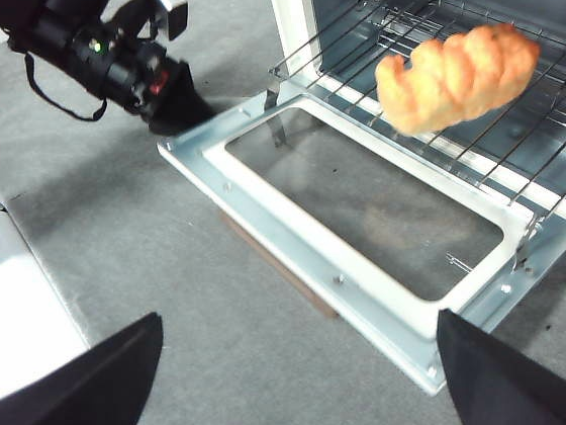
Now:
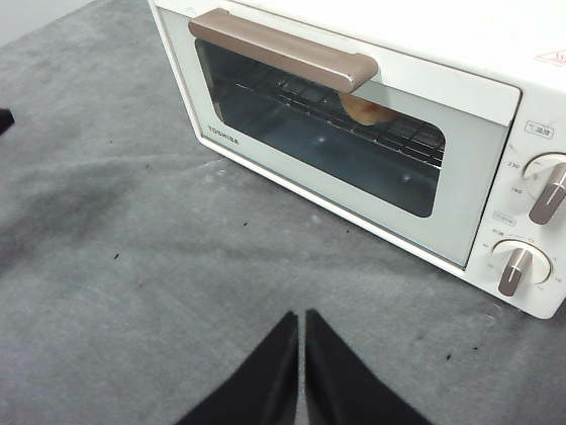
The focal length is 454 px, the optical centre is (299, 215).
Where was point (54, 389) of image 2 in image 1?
[149, 311]
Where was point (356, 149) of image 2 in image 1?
hidden
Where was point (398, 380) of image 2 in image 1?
hidden
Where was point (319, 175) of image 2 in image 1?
hidden
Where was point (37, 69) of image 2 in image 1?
hidden
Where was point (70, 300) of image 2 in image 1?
[165, 231]
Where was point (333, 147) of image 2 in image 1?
hidden
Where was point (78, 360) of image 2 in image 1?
[171, 287]
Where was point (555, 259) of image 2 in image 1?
out of view
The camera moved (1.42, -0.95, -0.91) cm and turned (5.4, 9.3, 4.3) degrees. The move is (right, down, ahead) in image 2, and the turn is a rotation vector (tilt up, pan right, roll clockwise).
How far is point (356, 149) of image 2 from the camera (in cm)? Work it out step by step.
In image 1: hidden, so can't triangulate
Depth ~ 44.4 cm
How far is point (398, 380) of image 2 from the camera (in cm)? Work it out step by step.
In image 1: hidden, so can't triangulate
Depth ~ 33.0 cm
